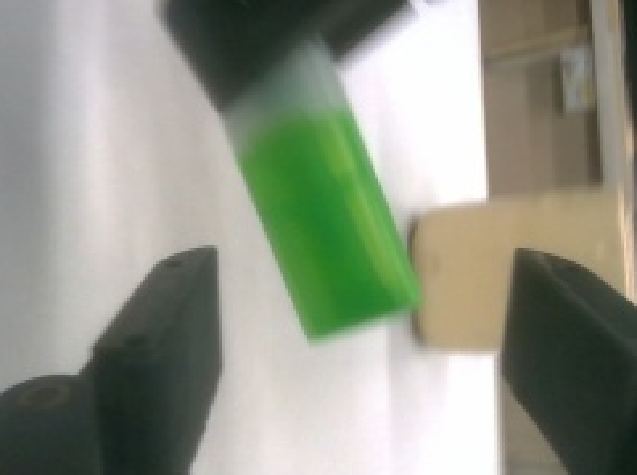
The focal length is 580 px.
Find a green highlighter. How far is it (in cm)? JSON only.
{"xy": [305, 164], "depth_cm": 10.3}
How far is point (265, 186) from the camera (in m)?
0.105
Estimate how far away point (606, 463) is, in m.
0.073
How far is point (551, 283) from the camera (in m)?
0.089
